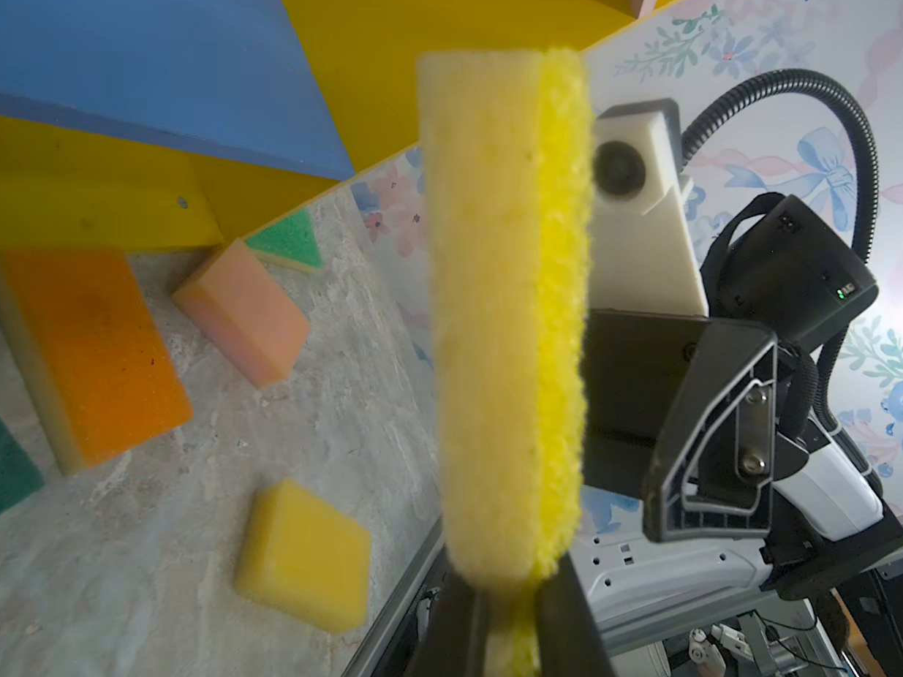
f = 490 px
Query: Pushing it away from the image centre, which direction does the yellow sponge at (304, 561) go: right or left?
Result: left
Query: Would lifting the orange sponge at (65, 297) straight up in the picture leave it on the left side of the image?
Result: yes
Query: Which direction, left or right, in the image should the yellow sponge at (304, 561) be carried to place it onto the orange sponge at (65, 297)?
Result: left
